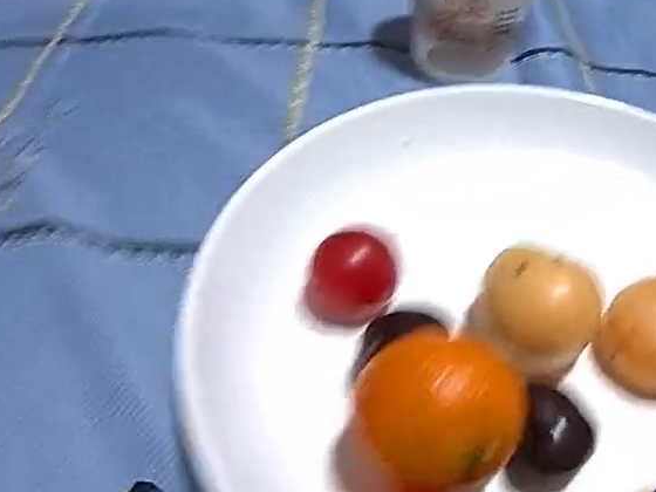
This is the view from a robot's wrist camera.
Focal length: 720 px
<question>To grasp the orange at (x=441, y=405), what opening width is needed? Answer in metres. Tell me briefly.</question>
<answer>The estimated width of the orange at (x=441, y=405) is 0.041 metres.</answer>
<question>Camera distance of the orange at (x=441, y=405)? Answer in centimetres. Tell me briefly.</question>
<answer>The orange at (x=441, y=405) is at a depth of 17.6 centimetres.</answer>
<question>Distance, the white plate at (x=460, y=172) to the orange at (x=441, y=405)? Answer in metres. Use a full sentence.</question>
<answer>Measured in 3D, the distance from the white plate at (x=460, y=172) to the orange at (x=441, y=405) is 0.149 metres.</answer>
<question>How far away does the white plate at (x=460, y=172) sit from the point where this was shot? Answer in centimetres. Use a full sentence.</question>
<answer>In this image, the depth of the white plate at (x=460, y=172) is roughly 30.0 centimetres.</answer>
